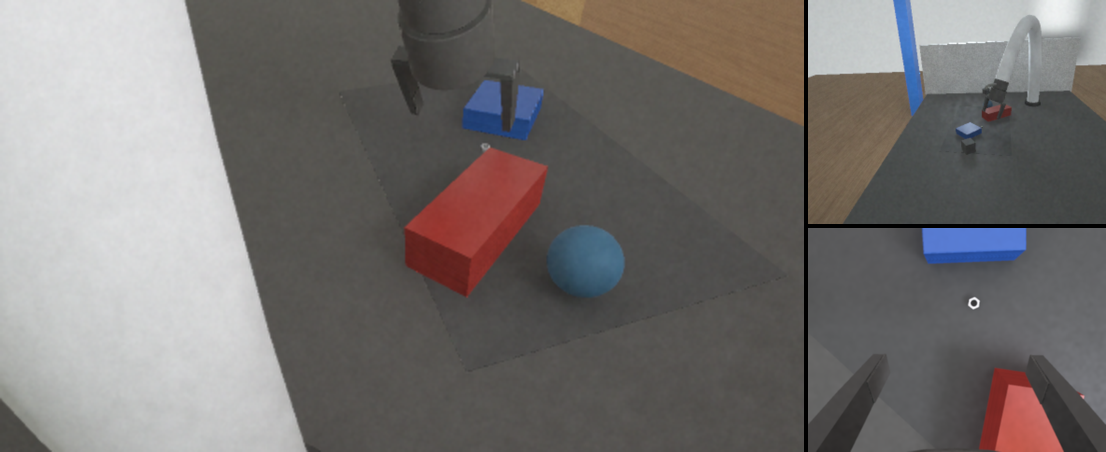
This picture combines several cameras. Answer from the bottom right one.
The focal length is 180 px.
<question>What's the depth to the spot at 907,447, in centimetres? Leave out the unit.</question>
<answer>19.3</answer>
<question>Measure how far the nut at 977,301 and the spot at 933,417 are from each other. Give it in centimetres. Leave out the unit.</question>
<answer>12.8</answer>
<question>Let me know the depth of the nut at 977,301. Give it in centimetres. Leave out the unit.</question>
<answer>16.9</answer>
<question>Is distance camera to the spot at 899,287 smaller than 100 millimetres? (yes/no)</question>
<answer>no</answer>
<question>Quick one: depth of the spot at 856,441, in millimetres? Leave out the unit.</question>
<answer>190</answer>
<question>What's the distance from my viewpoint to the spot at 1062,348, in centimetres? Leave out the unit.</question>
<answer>18.2</answer>
